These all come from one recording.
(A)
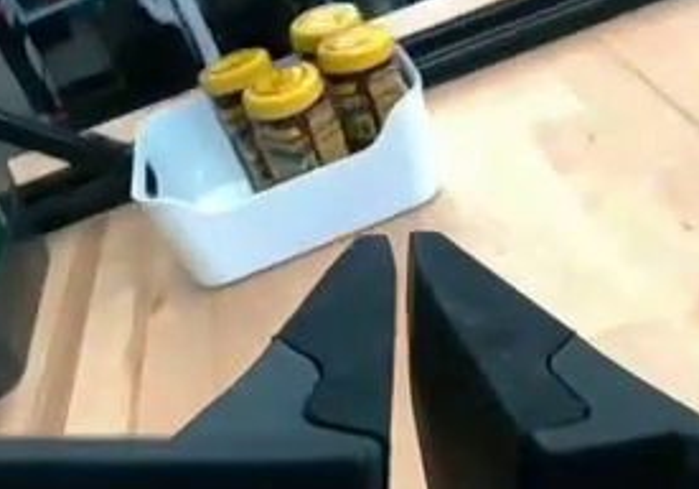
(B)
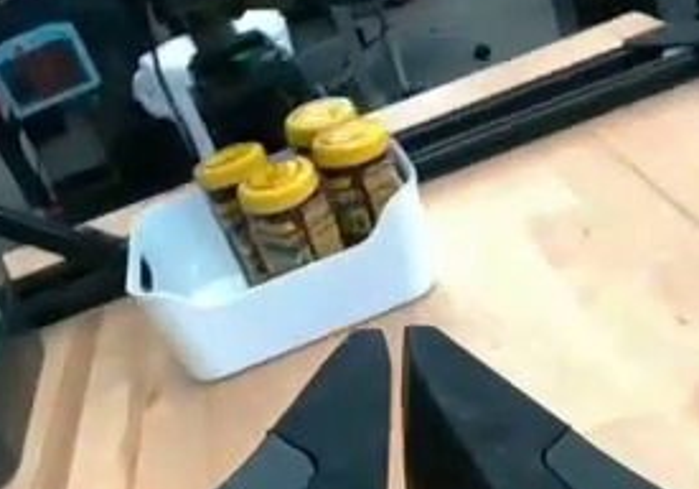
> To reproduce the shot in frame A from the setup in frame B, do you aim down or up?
down
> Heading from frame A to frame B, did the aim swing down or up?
up
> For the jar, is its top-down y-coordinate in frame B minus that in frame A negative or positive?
positive
